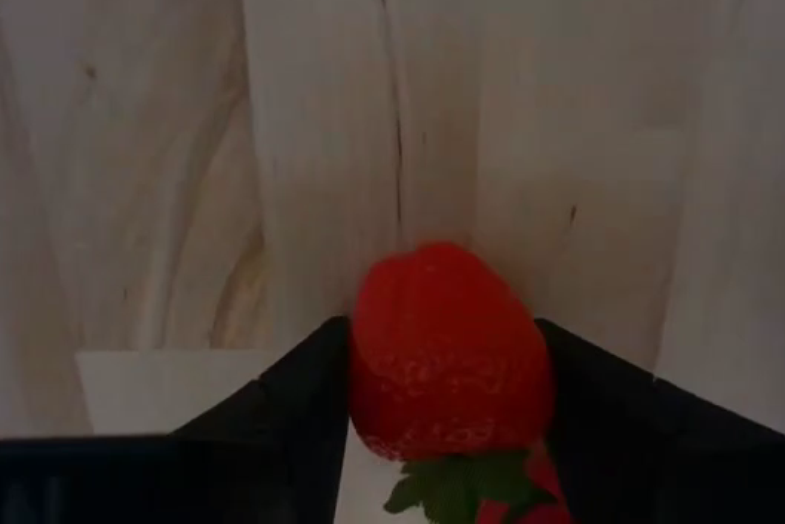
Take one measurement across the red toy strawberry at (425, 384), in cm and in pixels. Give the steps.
True size ≈ 3.7 cm
Edges: (351, 387), (552, 379)
Size in the image = √((552 − 351)² + (387 − 379)²) = 201 px
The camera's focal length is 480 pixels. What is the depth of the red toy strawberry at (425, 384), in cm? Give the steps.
Distance from the camera = focal length × true size ÷ size in the image = 480 × 3.7 ÷ 201 = 8.8 cm
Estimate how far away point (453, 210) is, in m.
0.104
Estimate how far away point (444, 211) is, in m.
0.104
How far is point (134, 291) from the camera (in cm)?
10.8
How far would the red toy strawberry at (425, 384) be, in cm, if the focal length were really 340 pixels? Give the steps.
Distance from the camera = focal length × true size ÷ size in the image = 340 × 3.7 ÷ 201 = 6.3 cm
